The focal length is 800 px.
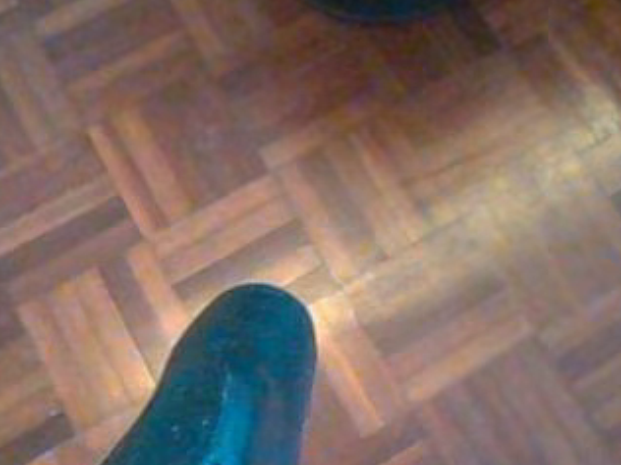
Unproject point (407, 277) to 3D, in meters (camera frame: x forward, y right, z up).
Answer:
(0.693, 0.085, -0.040)

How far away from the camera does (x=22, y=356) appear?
2.343 ft

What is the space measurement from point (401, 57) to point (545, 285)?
259 mm

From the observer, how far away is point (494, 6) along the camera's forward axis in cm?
77.7

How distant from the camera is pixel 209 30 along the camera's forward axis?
0.802 m

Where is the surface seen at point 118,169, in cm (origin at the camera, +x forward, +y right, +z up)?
(76.3, -17.3, 5.6)

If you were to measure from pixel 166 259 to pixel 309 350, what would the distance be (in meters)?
0.642

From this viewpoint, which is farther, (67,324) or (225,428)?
(67,324)

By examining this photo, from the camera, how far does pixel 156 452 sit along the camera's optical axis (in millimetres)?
66

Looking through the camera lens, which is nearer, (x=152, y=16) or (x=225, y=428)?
(x=225, y=428)

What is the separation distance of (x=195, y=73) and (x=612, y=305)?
0.444 metres

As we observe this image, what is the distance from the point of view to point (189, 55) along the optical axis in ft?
2.609

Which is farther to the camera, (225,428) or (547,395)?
(547,395)

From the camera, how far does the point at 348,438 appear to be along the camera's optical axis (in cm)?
65.4

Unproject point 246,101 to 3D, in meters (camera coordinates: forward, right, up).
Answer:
(0.772, -0.059, 0.122)

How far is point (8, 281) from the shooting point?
29.07 inches

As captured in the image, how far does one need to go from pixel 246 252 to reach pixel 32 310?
0.191m

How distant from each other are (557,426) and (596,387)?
0.160 feet

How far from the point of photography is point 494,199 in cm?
71.0

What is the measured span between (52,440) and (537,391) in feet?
1.341

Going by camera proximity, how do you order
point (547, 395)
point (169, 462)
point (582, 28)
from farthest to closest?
point (582, 28), point (547, 395), point (169, 462)

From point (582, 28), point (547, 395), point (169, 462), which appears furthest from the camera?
point (582, 28)

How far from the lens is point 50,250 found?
0.744 meters
